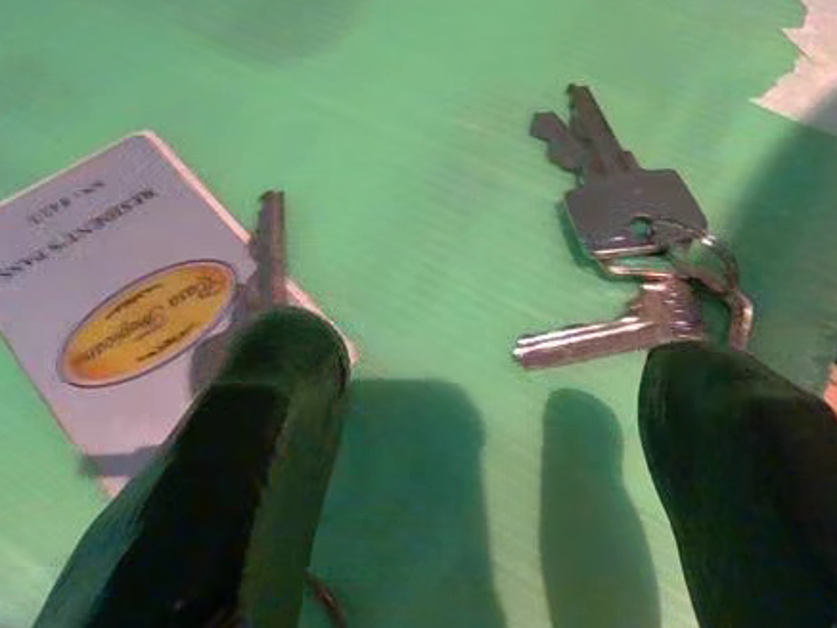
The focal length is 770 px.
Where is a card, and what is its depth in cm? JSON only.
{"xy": [108, 272], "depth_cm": 16.0}
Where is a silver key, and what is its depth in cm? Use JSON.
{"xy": [627, 209], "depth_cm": 15.7}
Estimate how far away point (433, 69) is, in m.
0.19
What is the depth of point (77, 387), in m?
0.15
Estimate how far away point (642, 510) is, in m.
0.13
